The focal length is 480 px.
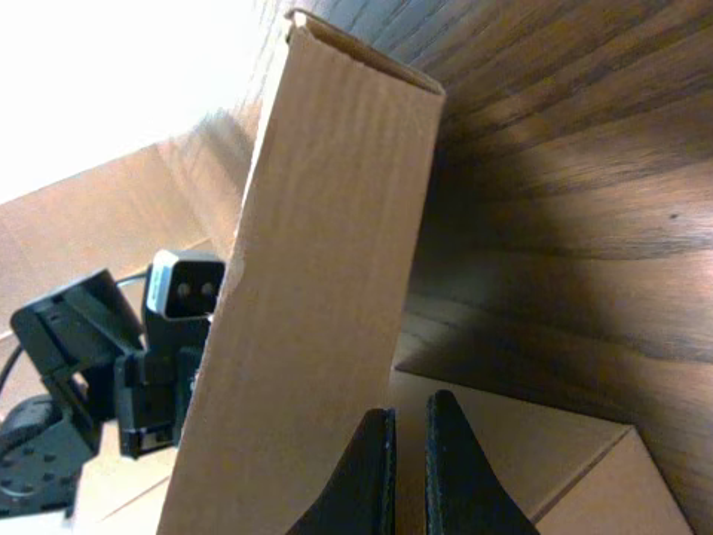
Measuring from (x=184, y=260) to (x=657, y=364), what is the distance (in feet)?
0.94

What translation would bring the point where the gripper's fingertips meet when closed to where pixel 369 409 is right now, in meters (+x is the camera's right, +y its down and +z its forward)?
(-0.005, -0.006, 0.002)

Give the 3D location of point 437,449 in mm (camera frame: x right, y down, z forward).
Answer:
(12, 27, 72)

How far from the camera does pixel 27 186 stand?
910 millimetres

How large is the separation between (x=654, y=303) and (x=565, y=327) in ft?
0.11

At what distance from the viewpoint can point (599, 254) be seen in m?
0.10

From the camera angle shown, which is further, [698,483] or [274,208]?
[698,483]

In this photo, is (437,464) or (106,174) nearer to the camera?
(437,464)

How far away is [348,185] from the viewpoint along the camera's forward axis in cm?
9.5

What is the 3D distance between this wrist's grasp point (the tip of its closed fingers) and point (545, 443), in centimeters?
5.4

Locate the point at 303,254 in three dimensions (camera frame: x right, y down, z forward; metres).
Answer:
(-0.010, -0.002, 0.092)

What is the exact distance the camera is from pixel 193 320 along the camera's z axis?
1.131ft

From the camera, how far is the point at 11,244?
92.4 cm

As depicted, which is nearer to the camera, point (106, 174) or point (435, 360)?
point (435, 360)

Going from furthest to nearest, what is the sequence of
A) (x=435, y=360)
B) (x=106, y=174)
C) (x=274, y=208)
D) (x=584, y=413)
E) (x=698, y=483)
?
(x=106, y=174)
(x=435, y=360)
(x=584, y=413)
(x=698, y=483)
(x=274, y=208)

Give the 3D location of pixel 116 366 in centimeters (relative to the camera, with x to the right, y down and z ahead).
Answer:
(-15.2, 6.3, 32.1)

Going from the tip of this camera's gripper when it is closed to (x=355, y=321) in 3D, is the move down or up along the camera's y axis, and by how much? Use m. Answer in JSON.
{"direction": "up", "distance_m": 0.024}

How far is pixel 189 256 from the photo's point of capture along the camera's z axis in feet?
1.11

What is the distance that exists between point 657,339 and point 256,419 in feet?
0.28

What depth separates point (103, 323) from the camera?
36.4cm

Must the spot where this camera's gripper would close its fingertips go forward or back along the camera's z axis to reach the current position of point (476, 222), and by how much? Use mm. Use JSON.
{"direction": "forward", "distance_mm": 46}

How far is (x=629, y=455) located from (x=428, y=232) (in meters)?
0.09

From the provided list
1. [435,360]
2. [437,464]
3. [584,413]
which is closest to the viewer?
[437,464]

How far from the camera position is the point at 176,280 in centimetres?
32.8

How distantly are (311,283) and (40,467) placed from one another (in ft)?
1.17

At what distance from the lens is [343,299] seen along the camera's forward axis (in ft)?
0.31

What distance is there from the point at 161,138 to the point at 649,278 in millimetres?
830
